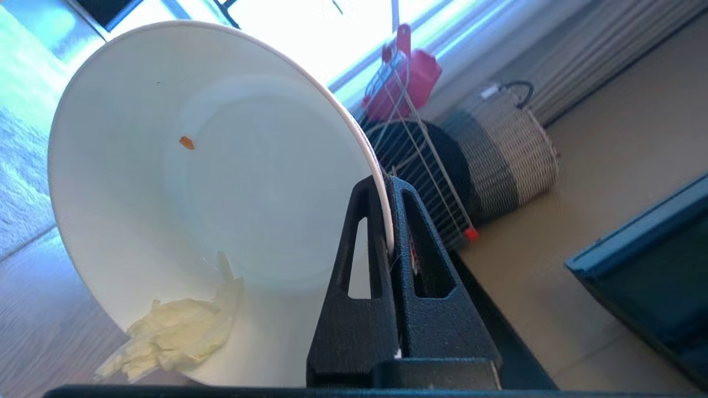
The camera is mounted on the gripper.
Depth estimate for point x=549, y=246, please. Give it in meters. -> 1.148 m
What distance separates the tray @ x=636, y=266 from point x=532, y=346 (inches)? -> 13.2 in
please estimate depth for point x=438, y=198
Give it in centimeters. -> 125.6 cm
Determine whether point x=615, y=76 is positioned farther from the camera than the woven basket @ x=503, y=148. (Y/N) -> Y
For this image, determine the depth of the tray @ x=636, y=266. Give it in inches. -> 30.9 in
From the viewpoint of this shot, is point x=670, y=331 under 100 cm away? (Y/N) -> Y
